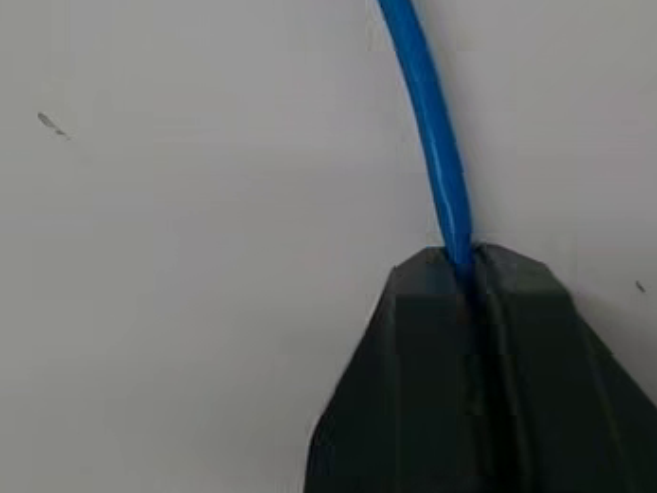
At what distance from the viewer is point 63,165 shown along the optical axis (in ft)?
0.373

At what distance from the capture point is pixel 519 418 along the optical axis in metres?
0.066

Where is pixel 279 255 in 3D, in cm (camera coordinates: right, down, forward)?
(-0.6, 0.1, 10.1)

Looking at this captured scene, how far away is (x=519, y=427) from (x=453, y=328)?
1.1cm

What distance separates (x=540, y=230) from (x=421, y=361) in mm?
35

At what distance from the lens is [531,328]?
0.072 metres

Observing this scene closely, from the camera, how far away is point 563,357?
69 millimetres

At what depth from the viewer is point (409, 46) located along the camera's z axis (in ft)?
0.319

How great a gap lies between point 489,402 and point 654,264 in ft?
0.119

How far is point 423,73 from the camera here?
9.6 cm

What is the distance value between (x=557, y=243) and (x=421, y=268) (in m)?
0.024

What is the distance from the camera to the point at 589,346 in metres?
0.070

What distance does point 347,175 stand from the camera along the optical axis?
103mm

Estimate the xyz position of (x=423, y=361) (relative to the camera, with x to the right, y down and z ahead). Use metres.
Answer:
(0.009, 0.011, 0.069)
